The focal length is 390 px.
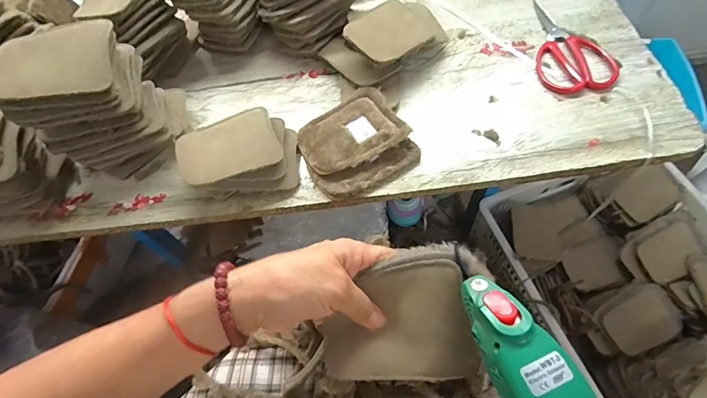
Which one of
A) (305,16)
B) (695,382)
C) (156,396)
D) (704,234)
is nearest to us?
(156,396)

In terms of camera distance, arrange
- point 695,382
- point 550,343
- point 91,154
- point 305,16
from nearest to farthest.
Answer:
point 550,343 → point 91,154 → point 305,16 → point 695,382

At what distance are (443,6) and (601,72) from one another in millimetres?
255

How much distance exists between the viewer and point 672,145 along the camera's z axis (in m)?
0.467

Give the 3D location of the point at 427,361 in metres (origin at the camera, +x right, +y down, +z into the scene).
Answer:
(0.054, 0.118, 0.285)

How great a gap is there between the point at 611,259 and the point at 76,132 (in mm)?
943

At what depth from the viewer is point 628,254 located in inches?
30.88

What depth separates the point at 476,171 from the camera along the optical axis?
18.50 inches

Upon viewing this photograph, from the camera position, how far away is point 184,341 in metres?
0.263

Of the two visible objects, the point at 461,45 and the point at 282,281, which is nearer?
the point at 282,281

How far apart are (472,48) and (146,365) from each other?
55.7 cm

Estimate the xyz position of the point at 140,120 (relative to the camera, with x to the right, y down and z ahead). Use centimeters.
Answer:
(-24.9, -9.2, 45.9)

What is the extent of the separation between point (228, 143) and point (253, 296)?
25.4cm

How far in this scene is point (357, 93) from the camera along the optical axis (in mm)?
518

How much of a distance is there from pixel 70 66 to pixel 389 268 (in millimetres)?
357

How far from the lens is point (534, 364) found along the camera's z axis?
0.214m

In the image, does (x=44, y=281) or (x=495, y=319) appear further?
(x=44, y=281)

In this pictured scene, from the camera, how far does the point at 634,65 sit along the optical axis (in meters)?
0.536

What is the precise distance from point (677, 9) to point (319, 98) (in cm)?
129.8

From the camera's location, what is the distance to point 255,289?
254mm

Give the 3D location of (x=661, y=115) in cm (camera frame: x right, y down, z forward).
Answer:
(38.4, -10.4, 49.0)

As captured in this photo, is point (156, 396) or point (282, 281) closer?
point (282, 281)

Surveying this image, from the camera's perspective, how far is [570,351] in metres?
0.693
